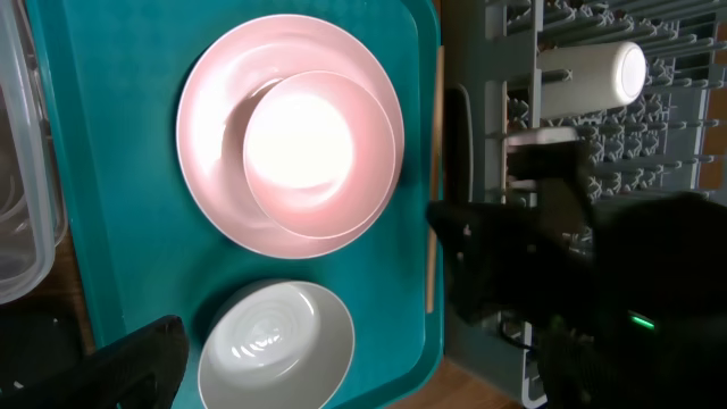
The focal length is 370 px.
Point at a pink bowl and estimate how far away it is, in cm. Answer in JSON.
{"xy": [319, 149], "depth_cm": 31.0}
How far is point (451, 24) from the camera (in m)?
0.36
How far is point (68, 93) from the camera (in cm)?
22.2
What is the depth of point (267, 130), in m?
0.28
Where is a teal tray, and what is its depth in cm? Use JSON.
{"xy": [119, 47], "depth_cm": 23.7}
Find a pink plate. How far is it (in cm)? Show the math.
Location: (276, 47)
Edges: (177, 136), (403, 136)
Span in the image = 403 − 177 = 226 px
Physical span ≈ 18.2 cm
Depth = focal length × physical span ÷ span in the image = 370 × 18.2 ÷ 226 = 29.8 cm
